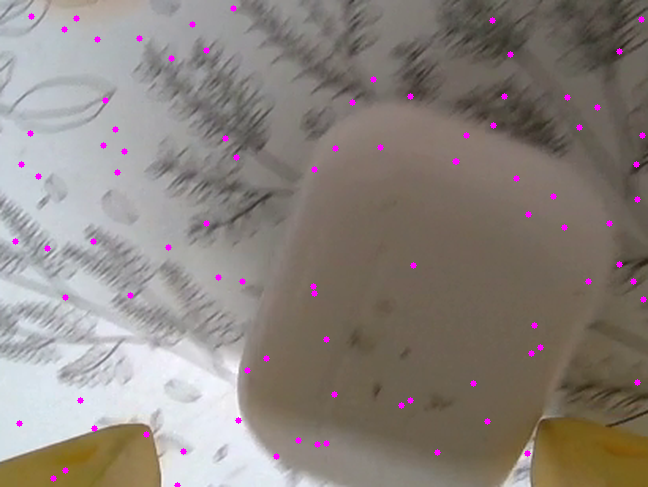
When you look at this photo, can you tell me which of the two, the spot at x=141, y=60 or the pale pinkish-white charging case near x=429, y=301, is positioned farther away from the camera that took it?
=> The spot at x=141, y=60
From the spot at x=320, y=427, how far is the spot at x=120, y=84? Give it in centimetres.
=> 6.5 centimeters
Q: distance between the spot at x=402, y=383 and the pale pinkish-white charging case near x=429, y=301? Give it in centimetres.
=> 1.2 centimeters
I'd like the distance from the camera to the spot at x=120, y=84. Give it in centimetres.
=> 10.5 centimeters
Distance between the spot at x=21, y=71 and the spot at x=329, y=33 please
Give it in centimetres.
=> 5.7 centimeters
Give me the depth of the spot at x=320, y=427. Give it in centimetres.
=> 9.0 centimeters
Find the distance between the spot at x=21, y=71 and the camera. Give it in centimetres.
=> 10.9 centimeters
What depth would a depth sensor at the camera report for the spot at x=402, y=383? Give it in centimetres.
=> 8.5 centimeters
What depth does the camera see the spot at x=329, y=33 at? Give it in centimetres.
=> 9.4 centimeters
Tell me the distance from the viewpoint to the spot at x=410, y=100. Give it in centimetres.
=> 9.4 centimeters
